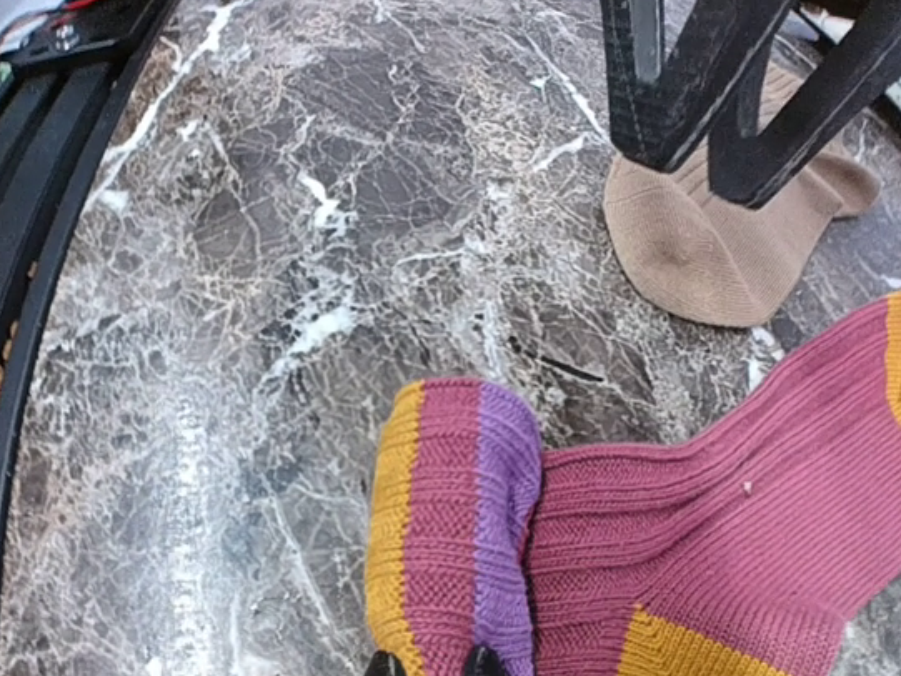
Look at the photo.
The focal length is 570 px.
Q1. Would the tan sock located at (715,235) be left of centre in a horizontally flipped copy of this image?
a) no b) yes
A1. b

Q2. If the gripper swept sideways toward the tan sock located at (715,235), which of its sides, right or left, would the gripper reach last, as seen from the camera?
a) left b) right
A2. b

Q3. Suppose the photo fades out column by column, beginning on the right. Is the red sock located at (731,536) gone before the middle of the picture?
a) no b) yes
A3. b

